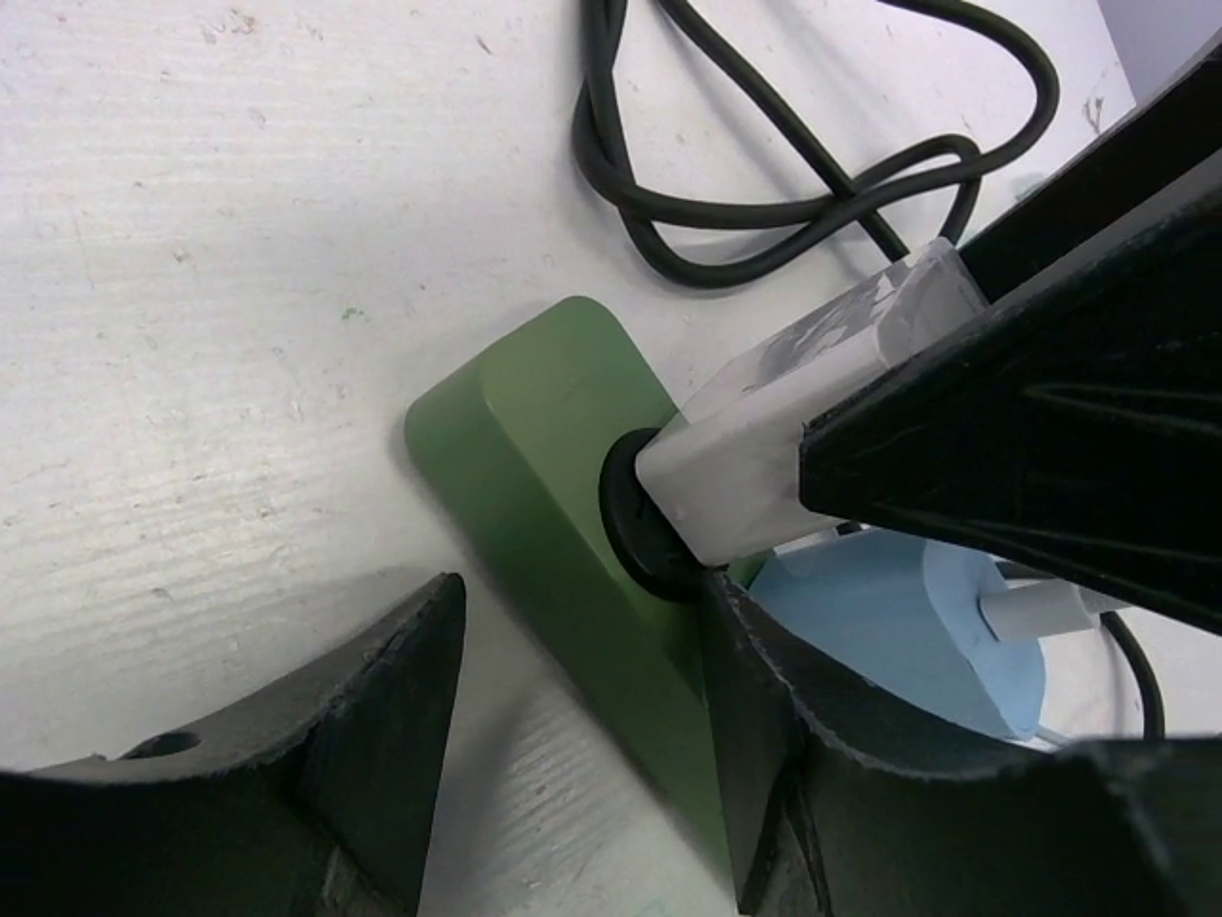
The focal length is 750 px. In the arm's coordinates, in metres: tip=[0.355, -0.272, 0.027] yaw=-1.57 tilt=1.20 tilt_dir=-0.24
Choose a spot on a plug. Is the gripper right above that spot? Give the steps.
Plug: at (764, 461)
Where the gripper would land: (582, 587)
Gap right in the image ≈ 0.011 m
Gap up in the image ≈ 0.017 m
Image right, in the arm's axes = (cos(yaw), sin(yaw)) = (cos(-1.57), sin(-1.57)) = (0.001, -1.000)
Image up, in the arm's axes = (-sin(yaw), cos(yaw)) = (1.000, 0.001)
Move = gap right × image right + gap up × image up = 0.011 × (0.001, -1.000) + 0.017 × (1.000, 0.001) = (0.017, -0.011) m
New position = tip + move = (0.355, -0.272) + (0.017, -0.011) = (0.372, -0.283) m
Length of the move = √(0.017² + (-0.011)²) = 0.02025 m
Lined up (within 0.02 m)? 0.02025 ≥ 0.02, so no
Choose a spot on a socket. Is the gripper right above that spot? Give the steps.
Socket: at (543, 428)
Where the gripper would land: (582, 587)
Gap right in the image ≈ -0.014 m
Gap up in the image ≈ 0.028 m
Image right, in the arm's axes = (cos(yaw), sin(yaw)) = (cos(-1.57), sin(-1.57)) = (0.001, -1.000)
Image up, in the arm's axes = (-sin(yaw), cos(yaw)) = (1.000, 0.001)
Move = gap right × image right + gap up × image up = -0.014 × (0.001, -1.000) + 0.028 × (1.000, 0.001) = (0.028, 0.014) m
New position = tip + move = (0.355, -0.272) + (0.028, 0.014) = (0.383, -0.258) m
Length of the move = √(0.028² + 0.014²) = 0.031 m
Lined up (within 0.02 m)? 0.031 ≥ 0.02, so no
